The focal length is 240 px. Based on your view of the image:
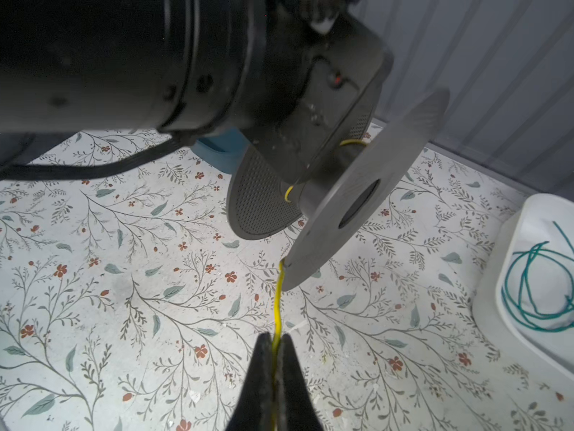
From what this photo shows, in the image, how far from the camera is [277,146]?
118mm

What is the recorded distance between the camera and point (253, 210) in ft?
0.722

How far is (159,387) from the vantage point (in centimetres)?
28.8

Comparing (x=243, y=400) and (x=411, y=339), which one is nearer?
(x=243, y=400)

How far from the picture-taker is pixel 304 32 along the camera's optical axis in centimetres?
9.3

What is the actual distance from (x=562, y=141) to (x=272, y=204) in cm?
52.6

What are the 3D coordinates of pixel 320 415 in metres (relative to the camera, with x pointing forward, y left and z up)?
(0.288, -0.038, -0.217)

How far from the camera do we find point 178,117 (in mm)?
72

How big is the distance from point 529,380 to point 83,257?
63.1 cm

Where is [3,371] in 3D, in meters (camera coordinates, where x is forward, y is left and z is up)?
(0.283, 0.351, -0.180)

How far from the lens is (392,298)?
1.177 ft

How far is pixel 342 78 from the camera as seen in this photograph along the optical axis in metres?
0.094

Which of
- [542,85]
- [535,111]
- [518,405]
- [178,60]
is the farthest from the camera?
[535,111]

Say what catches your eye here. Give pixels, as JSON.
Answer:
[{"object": "yellow cable", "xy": [276, 298]}, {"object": "spool", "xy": [361, 194]}]

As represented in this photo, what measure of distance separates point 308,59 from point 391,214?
37.8 cm

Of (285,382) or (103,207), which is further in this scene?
(103,207)

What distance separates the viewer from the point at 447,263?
391 mm

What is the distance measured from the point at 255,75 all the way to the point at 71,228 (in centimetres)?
46.1
